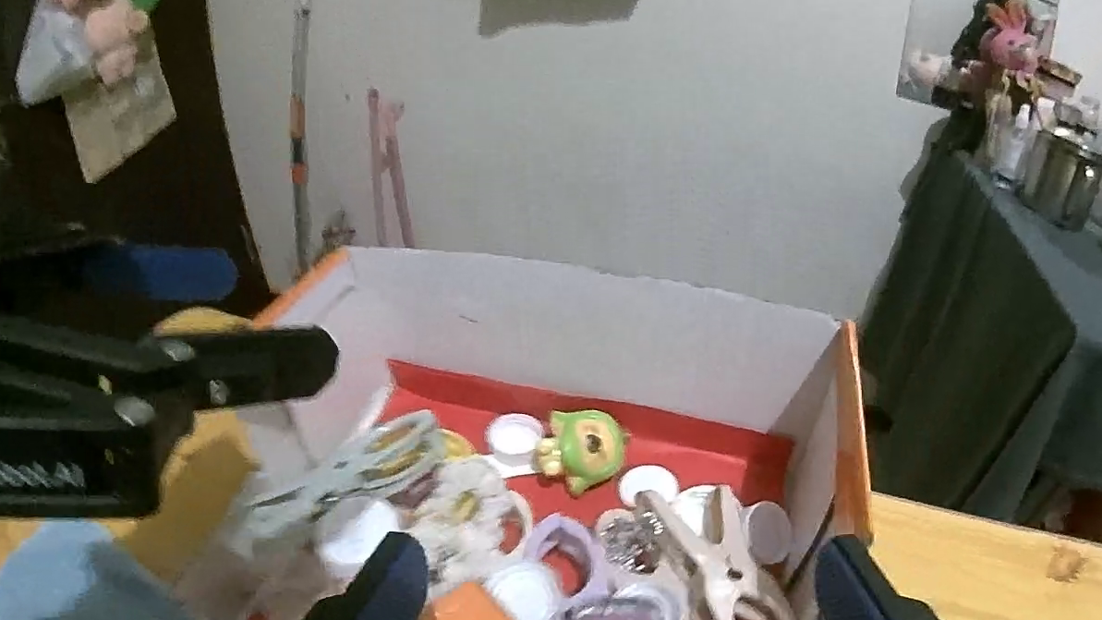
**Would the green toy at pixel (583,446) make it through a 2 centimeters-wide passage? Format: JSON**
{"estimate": false}

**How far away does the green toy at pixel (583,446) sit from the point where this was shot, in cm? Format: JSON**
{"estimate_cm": 29}

